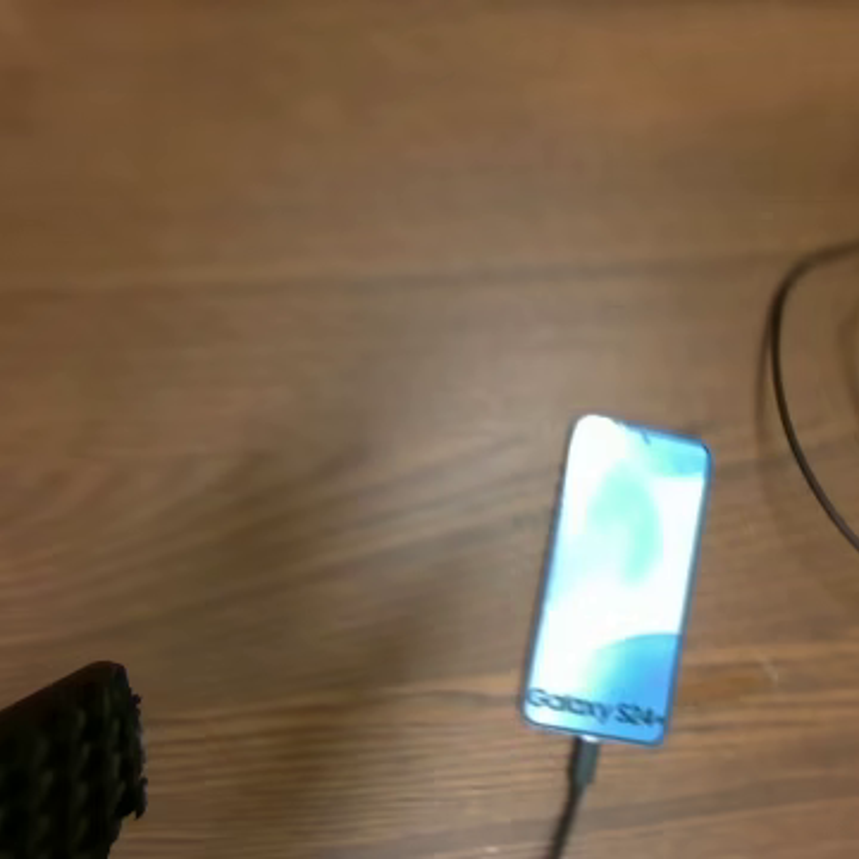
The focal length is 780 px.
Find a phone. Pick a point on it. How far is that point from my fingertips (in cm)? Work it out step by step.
Where the fingertips would meet: at (505, 705), depth ≈ 9.5 cm
Phone: at (602, 659), depth ≈ 39.2 cm
Forward = object depth − fingertip depth = 39.2 − 9.5 = 29.7 cm
Right of the fingertips ≈ 4.6 cm
Down from the fingertips ≈ 8.2 cm
Straight-line distance = √(forward² + right² + down²) = √(29.7² + 4.6² + 8.2²) = 31.2 cm
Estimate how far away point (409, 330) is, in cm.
40.6
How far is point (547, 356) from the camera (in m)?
0.41
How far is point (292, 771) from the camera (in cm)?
37.1
